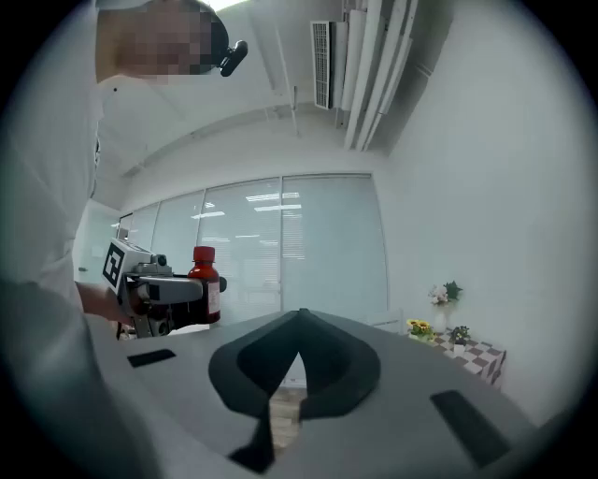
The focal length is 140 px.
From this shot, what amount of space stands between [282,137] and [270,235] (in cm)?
137.8

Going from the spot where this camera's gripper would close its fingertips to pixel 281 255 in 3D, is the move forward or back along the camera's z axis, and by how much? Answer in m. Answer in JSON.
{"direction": "forward", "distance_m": 1.288}

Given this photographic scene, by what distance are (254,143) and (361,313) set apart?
2457 millimetres

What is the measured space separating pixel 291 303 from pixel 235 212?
1.155 m

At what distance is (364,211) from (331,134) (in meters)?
1.203

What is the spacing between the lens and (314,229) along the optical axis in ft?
4.677

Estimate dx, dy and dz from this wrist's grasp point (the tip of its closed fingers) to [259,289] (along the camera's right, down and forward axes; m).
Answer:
(-0.401, 0.452, 1.229)

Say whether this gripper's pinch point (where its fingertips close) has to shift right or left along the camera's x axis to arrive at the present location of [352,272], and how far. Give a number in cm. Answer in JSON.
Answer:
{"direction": "right", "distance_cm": 51.7}

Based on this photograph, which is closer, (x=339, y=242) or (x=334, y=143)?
(x=339, y=242)

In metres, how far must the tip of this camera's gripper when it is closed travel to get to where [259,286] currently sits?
1.366

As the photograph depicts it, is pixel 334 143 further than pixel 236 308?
Yes

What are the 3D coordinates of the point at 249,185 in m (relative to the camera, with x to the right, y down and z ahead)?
(-0.607, -0.640, 1.595)

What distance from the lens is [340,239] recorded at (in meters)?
1.385

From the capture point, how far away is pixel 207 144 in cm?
182.6

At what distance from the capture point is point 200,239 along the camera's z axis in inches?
59.07

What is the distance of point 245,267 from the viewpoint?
1393mm

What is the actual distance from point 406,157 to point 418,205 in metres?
0.536

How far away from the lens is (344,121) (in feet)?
5.242

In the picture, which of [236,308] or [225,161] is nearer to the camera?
[236,308]

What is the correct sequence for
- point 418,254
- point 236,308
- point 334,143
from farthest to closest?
point 334,143 → point 236,308 → point 418,254

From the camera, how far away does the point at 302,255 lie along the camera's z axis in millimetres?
1380

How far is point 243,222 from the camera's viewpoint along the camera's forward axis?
1.498 m

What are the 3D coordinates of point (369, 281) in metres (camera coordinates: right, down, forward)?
(0.680, 0.416, 1.280)

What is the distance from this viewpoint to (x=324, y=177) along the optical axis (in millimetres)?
1544

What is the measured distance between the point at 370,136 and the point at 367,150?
0.258 meters

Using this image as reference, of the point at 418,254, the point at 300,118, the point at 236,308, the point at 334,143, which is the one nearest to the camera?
the point at 418,254

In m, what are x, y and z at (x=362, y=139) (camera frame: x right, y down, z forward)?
(0.733, -1.175, 1.403)
